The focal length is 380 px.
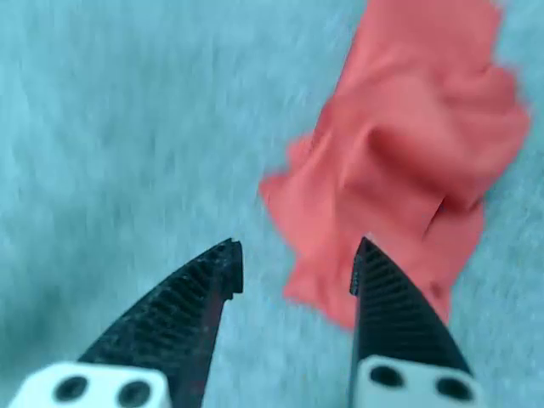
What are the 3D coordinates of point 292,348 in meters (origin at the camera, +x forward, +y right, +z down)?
(0.281, 0.018, 0.108)

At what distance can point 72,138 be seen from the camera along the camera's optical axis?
261mm

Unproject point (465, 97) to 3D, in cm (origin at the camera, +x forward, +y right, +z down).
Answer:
(26.9, 13.7, -7.1)

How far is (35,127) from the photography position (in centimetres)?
26.0

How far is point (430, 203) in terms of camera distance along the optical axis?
0.265m

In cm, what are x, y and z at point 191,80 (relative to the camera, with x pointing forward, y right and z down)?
(26.0, -5.1, -8.0)

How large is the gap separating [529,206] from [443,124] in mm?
93

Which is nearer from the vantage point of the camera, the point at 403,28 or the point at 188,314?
the point at 188,314

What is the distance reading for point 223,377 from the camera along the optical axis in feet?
0.927

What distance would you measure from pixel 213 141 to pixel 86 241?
4.43 inches

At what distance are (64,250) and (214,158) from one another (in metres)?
0.122

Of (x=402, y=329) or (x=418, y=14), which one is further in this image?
(x=418, y=14)

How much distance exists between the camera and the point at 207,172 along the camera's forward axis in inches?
10.49

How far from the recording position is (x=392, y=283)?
4.27 inches

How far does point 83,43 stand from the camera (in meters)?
0.256

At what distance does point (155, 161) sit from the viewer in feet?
0.867

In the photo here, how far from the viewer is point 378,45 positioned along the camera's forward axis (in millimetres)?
263

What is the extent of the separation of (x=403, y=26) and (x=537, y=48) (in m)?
0.098

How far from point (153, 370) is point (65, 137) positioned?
227 millimetres

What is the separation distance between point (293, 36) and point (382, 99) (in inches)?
2.90

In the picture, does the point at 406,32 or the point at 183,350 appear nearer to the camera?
the point at 183,350
